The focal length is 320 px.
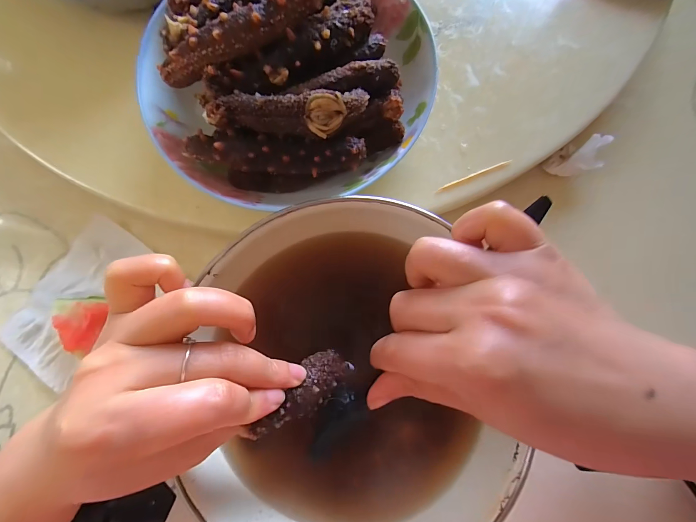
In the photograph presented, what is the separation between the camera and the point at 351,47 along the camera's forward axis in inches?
7.79

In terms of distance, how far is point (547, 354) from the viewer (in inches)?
4.54

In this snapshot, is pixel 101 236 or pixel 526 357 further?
pixel 101 236

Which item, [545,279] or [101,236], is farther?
[101,236]

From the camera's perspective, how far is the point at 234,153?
190 mm

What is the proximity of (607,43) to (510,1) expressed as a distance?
84 millimetres

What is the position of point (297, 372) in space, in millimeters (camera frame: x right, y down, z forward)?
(-28, 61, 174)

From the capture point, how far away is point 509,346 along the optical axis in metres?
0.114

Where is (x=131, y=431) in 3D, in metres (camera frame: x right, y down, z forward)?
(-0.076, 0.060, 0.111)

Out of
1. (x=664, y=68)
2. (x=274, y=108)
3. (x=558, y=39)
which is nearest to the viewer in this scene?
(x=274, y=108)

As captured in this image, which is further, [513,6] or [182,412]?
[513,6]

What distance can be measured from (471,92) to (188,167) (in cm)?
21.7

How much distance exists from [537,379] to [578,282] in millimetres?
51

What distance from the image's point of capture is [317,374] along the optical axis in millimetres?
184

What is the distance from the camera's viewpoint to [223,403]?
0.418 ft

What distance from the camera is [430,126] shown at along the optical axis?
24.6 centimetres

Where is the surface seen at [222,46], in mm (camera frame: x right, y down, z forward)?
(-71, -122, 179)

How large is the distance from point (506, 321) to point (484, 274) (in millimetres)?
22

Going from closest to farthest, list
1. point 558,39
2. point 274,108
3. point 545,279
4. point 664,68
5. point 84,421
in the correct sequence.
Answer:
point 84,421, point 545,279, point 274,108, point 558,39, point 664,68

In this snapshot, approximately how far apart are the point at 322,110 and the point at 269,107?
0.099 feet

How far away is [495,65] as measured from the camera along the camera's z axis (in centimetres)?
25.0

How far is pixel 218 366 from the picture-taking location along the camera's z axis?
0.135 m

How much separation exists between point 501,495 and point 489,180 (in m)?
0.200
